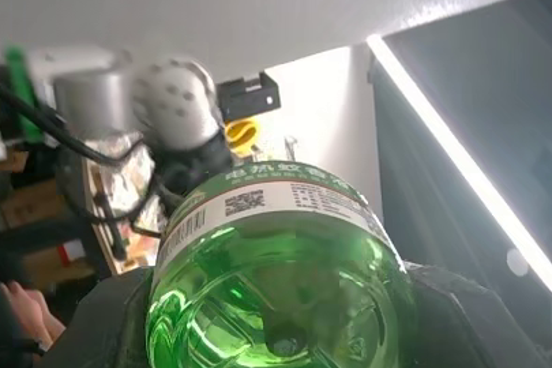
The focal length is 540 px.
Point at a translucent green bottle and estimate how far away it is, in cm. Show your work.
Position in the image: (280, 312)
Endpoints: (153, 282), (413, 320)
Span in the image = √((413 − 153)² + (320 − 282)²) = 263 px
Real span ≈ 4.2 cm
Depth = focal length × real span ÷ span in the image = 540 × 4.2 ÷ 263 = 8.6 cm
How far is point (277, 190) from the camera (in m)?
0.088
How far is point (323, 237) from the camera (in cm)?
8.1
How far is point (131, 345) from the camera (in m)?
0.077
